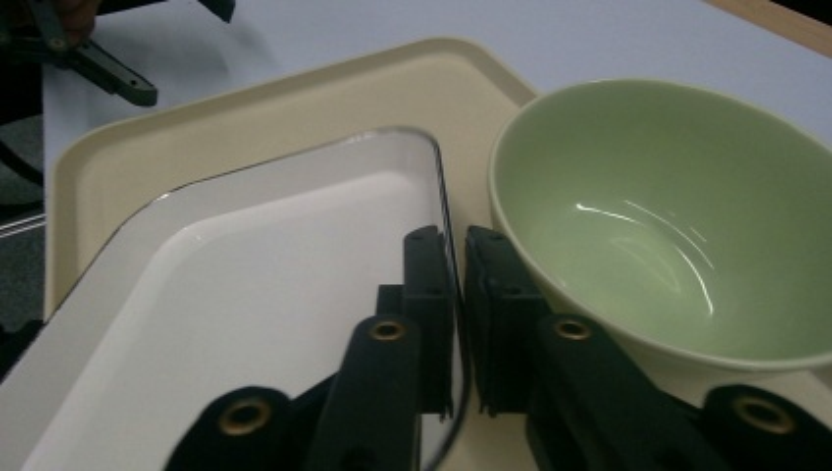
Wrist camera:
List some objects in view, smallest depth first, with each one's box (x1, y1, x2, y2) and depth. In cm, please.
1. light green bowl: [489, 80, 832, 371]; 19.2 cm
2. beige tray: [45, 39, 832, 471]; 27.9 cm

